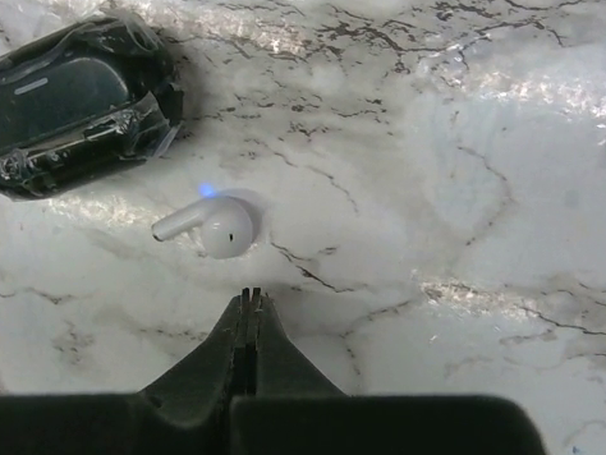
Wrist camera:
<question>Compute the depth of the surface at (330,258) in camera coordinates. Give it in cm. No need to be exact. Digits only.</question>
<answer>15</answer>
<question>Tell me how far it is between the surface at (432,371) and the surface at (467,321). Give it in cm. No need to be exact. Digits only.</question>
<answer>2</answer>
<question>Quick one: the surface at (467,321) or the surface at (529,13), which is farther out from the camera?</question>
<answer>surface at (467,321)</answer>
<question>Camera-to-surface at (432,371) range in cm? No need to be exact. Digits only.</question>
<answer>16</answer>
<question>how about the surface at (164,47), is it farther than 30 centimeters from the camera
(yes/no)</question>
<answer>no</answer>
